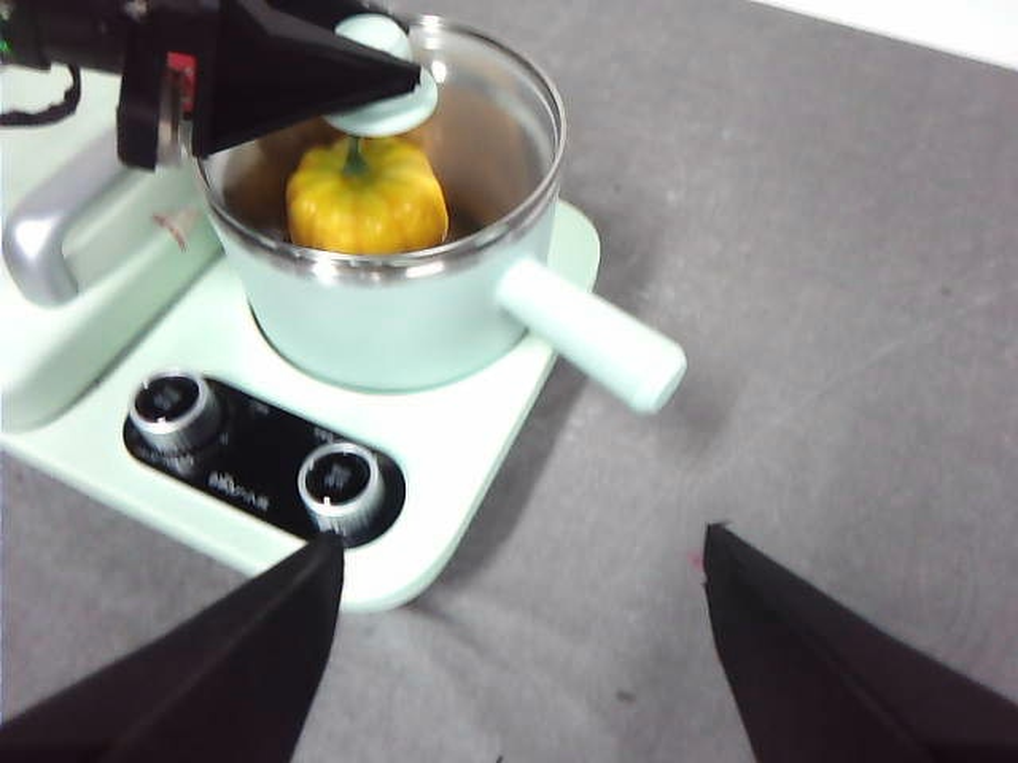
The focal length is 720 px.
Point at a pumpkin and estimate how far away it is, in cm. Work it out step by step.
Location: (368, 194)
Endpoints: (285, 194), (442, 194)
Size in the image = 442 − 285 = 157 px
Physical size ≈ 7.6 cm
Depth = focal length × physical size / size in the image = 720 × 7.6 / 157 = 34.9 cm
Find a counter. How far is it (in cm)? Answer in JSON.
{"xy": [829, 320], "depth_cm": 45.0}
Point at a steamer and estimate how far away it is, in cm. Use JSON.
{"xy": [398, 302], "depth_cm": 28.4}
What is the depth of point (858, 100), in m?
0.58
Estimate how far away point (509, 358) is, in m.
0.36
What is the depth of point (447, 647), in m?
0.33
